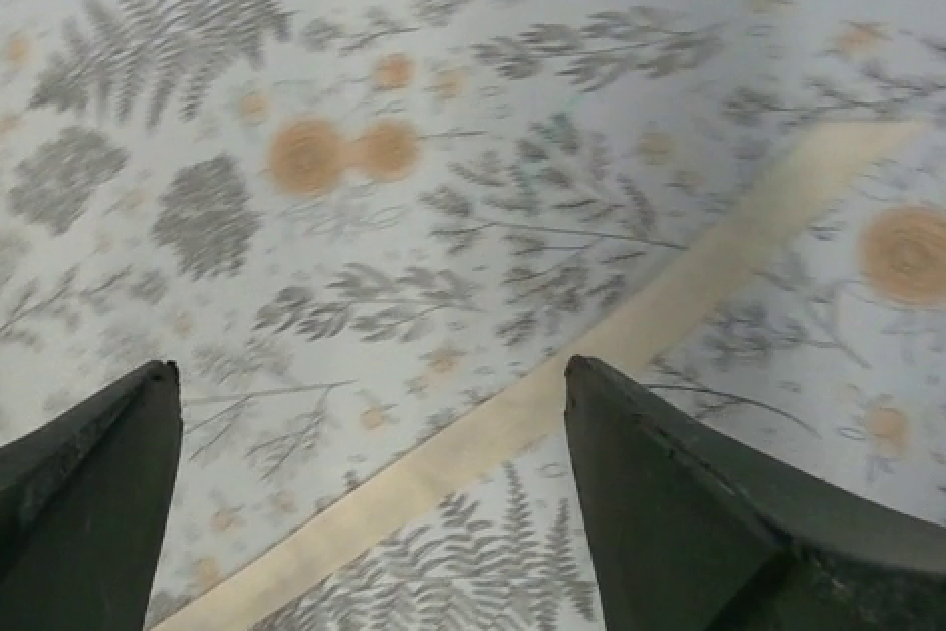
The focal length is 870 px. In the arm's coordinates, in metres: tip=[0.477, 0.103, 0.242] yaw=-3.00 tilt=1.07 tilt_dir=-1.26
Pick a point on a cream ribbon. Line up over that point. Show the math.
Cream ribbon: pixel (495, 433)
Spot straight below the gripper: (546, 397)
Error right in the picture ≈ -0.023 m
Error up in the picture ≈ -0.016 m
Picture right, in the arm's axes = (cos(yaw), sin(yaw)) = (cos(-3.00), sin(-3.00)) = (-0.990, -0.141)
Picture up, in the arm's axes = (-sin(yaw), cos(yaw)) = (0.141, -0.990)
Move = error right × picture right + error up × picture up = -0.023 × (-0.990, -0.141) + (-0.016) × (0.141, -0.990) = (0.021, 0.019) m
Target = tip + move = (0.477, 0.103) + (0.021, 0.019) = (0.498, 0.122) m
Length of the move = √(0.021² + 0.019²) = 0.028 m
Lined up before moving (within 0.02 m)? 0.028 ≥ 0.02, so no
